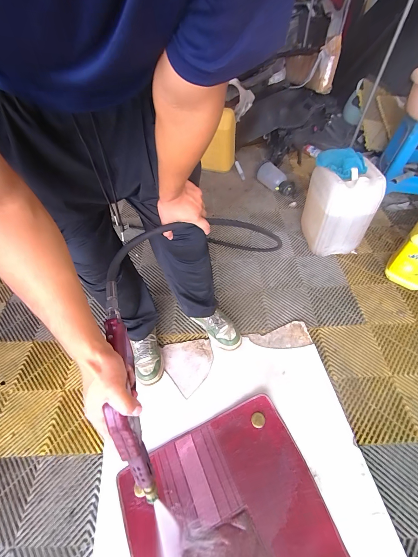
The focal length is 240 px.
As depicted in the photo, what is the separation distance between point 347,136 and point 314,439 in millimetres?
2049

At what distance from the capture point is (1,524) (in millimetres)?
706

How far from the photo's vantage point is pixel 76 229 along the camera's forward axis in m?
0.511

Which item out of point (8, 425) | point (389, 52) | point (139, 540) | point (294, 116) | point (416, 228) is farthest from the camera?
point (294, 116)

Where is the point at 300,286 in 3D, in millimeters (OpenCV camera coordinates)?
(432, 37, 1153)

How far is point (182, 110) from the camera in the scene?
1.005 ft

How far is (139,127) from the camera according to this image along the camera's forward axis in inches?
19.37

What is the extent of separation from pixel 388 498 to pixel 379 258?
99.4cm

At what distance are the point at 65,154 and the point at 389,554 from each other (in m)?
1.179

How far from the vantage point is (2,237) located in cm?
29.9

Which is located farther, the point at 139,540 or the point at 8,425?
the point at 8,425

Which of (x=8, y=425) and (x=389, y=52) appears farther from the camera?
(x=389, y=52)

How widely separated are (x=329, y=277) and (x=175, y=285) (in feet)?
2.544

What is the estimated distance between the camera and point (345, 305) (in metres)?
1.081

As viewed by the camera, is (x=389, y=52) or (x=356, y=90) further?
(x=356, y=90)

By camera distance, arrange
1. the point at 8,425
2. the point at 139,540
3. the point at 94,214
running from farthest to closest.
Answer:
the point at 8,425, the point at 139,540, the point at 94,214

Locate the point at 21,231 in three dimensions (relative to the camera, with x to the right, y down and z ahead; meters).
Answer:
(-0.240, -0.059, 0.312)

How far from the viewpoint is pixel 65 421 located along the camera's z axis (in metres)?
0.853

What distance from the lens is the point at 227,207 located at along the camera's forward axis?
1.667 metres

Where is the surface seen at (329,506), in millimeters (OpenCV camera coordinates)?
(331, 626, 672)

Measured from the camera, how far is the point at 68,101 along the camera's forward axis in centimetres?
43.2

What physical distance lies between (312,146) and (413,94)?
0.677 meters

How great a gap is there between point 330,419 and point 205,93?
936 millimetres
